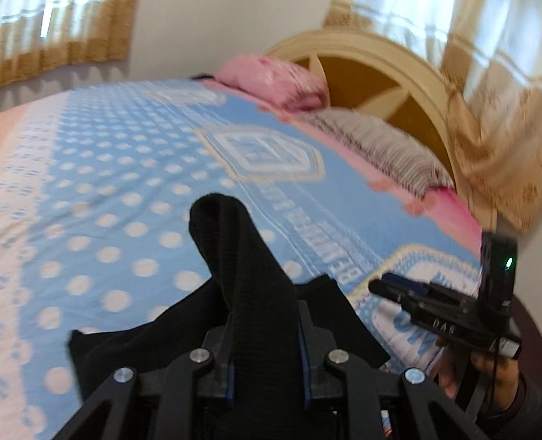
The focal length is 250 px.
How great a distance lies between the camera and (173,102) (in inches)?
32.54

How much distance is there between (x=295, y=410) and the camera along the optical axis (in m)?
0.07

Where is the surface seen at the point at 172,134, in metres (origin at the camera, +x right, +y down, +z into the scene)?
(-0.249, -0.222, 0.586)

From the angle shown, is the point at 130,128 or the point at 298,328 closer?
the point at 298,328

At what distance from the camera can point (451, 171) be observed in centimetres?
87.1

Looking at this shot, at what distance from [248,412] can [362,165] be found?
789 millimetres

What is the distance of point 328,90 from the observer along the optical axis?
126.0 centimetres

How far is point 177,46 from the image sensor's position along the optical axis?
1.70m

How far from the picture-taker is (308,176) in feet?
1.92

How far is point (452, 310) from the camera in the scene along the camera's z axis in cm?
18.4

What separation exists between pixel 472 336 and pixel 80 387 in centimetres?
34.5

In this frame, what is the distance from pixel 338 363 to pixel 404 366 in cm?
26.8

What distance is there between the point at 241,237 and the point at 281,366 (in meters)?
0.07

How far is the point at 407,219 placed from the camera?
1.659ft

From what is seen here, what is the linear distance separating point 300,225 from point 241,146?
0.30 meters

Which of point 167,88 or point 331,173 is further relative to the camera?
point 167,88

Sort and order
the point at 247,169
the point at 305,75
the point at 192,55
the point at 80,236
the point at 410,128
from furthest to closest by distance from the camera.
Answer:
the point at 192,55
the point at 305,75
the point at 410,128
the point at 247,169
the point at 80,236

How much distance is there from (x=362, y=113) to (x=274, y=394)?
1.34 meters

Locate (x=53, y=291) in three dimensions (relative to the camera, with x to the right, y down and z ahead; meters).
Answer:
(-0.255, 0.076, 0.205)

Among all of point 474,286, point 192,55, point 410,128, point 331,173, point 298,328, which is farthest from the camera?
point 192,55

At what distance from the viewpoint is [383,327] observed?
28.8cm

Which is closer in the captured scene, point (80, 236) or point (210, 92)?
point (80, 236)

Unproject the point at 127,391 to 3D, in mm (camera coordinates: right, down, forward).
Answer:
(-43, 50, 53)
